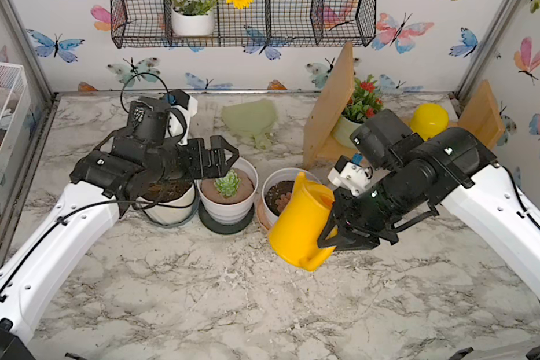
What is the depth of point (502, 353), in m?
0.560
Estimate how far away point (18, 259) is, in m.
0.457
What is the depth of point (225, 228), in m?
0.953
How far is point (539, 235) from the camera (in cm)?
44.1
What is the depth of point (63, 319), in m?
0.852
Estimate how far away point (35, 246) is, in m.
0.466
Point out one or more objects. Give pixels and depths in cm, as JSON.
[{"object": "white pot green succulent", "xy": [230, 199], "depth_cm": 92.1}, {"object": "green leaf-shaped dish", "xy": [256, 119], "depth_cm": 118.9}, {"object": "dark green pot saucer", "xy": [218, 227], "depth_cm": 95.9}, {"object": "green pot red flowers", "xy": [366, 99], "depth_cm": 95.8}]
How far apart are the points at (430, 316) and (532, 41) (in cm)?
65.3
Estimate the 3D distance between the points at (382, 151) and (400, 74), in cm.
73.1
